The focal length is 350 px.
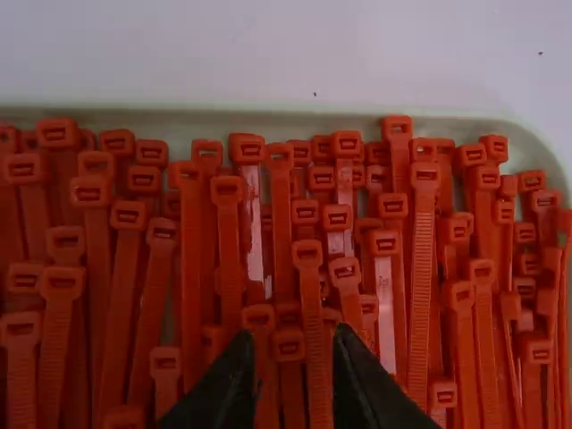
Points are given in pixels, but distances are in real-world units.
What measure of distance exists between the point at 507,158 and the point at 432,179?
43 mm

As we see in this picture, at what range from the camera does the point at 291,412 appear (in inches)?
3.90

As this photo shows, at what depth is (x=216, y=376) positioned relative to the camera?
0.227 feet

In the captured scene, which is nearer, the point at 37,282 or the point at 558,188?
the point at 37,282

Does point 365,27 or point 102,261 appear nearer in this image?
point 102,261

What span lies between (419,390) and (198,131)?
0.106m

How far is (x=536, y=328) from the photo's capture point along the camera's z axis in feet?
0.395

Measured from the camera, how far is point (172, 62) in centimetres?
11.7

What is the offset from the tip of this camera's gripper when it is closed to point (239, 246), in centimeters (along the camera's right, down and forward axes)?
(-1.7, -2.6, 0.9)

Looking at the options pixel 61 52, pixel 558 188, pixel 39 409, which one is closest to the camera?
pixel 39 409

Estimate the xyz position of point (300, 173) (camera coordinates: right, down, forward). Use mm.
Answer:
(2, -14, 115)

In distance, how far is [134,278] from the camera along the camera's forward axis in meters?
0.097

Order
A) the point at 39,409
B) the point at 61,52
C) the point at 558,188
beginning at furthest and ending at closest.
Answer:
the point at 558,188
the point at 61,52
the point at 39,409

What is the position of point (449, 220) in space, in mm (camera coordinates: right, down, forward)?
(51, 1, 113)

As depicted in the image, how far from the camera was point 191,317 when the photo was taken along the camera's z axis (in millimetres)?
97

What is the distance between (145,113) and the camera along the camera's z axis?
104mm

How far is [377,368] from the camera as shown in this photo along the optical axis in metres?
0.073

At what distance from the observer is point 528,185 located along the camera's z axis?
134 millimetres

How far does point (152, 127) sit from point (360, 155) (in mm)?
67

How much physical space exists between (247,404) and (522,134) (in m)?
0.133

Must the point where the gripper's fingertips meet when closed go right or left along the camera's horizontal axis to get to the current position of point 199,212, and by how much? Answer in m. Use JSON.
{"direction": "left", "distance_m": 0.027}

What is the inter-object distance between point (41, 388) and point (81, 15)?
0.112m

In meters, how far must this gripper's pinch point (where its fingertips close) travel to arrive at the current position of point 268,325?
0.010

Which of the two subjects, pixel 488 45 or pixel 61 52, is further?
pixel 488 45

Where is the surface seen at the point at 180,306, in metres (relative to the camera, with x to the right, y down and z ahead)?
(-0.032, 0.025, 0.099)

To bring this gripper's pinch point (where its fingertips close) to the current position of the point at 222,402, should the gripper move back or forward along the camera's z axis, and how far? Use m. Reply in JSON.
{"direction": "back", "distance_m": 0.024}

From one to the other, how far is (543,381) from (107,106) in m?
0.167
